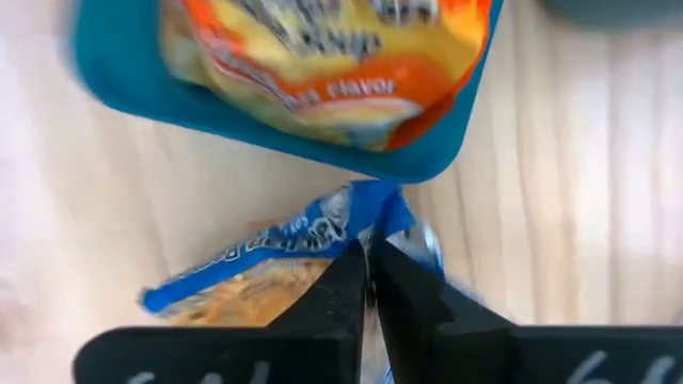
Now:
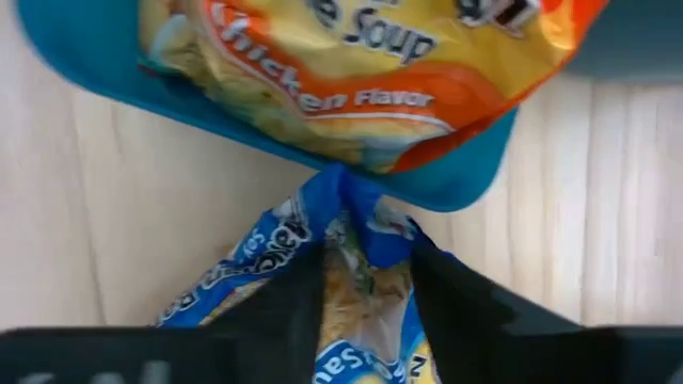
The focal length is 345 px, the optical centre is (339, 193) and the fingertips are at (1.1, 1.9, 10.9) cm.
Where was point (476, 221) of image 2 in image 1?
[486, 177]
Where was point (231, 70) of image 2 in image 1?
[231, 82]
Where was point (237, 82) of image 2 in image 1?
[238, 91]
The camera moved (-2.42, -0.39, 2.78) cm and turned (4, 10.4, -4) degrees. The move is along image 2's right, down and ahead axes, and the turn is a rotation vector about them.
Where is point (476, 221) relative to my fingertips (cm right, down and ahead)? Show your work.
In image 1: (486, 177)
Lens distortion: small
Without the rotation = (486, 177) rotated by (-4, -10.4, 4) degrees = (417, 209)
Shift in x = 417 − 476 = -59 px
Pixels from centre = 417 − 339 = 78 px
Depth = (focal length × move right − pixels from centre × move ahead) / shift = (345 × (-2.42) − 78 × 2.78) / (-59) = (-834.9 − 216.84) / (-59) = -1051.74 / (-59) = 17.8 cm
Right of the camera = (x − centre x) × depth / focal length = (476 − 339) × 17.8 / 345 = 7.1 cm
Down from the camera = (y − centre y) × depth / focal length = (221 − 193) × 17.8 / 345 = 1.4 cm
Offset = (right, down, depth) − fingertips = (7.1, 1.4, 17.8) − (1.1, 1.9, 10.9) = (6.0, -0.5, 6.9) cm
If I closed now, would that point be between the fingertips? no
